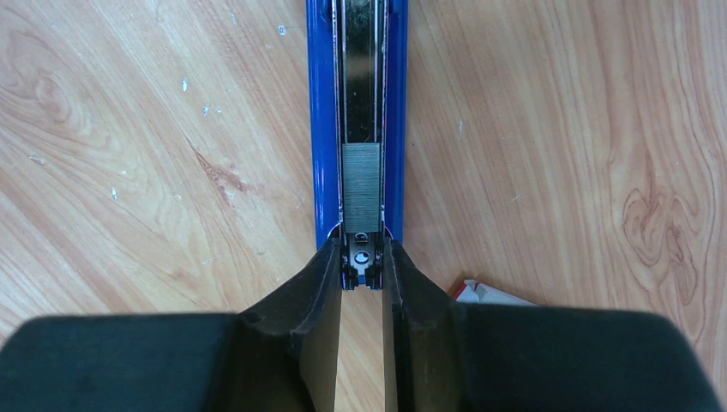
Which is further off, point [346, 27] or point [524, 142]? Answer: Point [524, 142].
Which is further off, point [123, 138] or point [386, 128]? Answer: Point [123, 138].
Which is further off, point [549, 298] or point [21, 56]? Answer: Point [549, 298].
